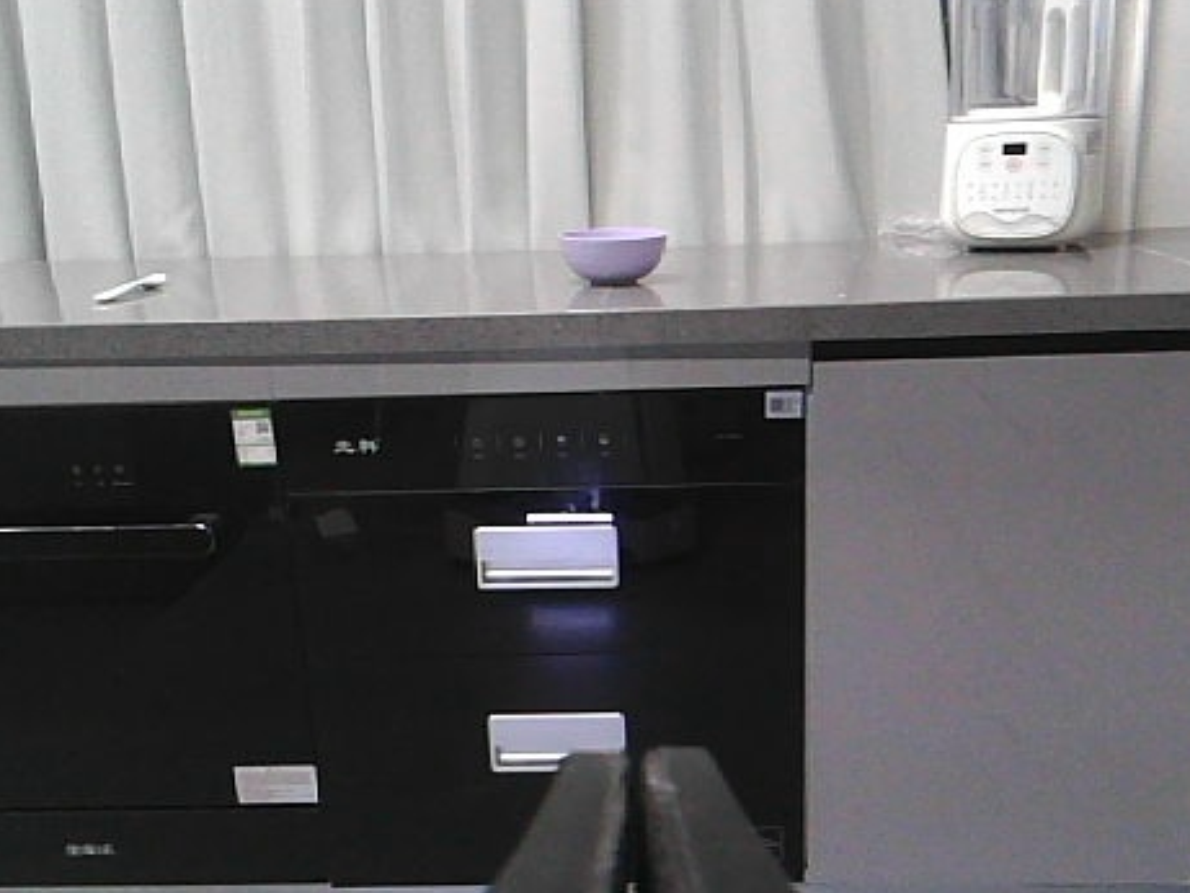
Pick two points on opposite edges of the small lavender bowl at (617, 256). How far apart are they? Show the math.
Physical size ≈ 11.2 cm
Edge pixels: (564, 256), (659, 256)
Size in the image = 659 - 564 = 95 px
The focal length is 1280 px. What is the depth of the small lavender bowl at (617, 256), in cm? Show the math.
Distance = focal length * physical size / size in the image = 1280 * 11.2 / 95 = 150.9 cm
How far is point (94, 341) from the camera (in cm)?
138.1
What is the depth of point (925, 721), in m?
1.49
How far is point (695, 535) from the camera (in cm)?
143.5
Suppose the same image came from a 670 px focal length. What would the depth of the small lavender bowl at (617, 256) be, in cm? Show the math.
Distance = focal length * physical size / size in the image = 670 * 11.2 / 95 = 79.0 cm
